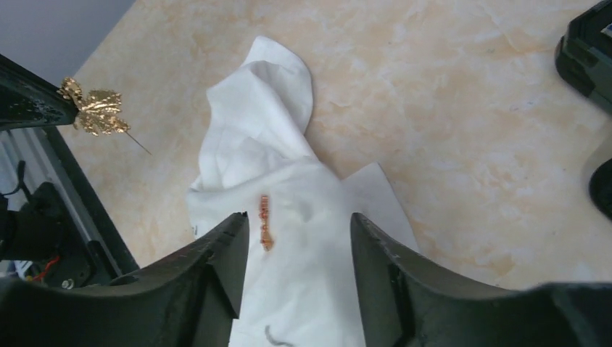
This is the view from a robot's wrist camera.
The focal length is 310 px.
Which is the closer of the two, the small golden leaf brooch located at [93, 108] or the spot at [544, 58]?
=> The small golden leaf brooch located at [93, 108] is in front.
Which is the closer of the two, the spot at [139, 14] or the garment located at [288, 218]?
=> The garment located at [288, 218] is in front.
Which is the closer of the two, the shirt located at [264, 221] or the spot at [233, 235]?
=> The spot at [233, 235] is in front.
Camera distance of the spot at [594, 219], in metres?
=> Approximately 0.242 metres.
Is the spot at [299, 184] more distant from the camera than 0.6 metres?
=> No.
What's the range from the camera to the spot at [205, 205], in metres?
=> Depth: 0.316 metres.
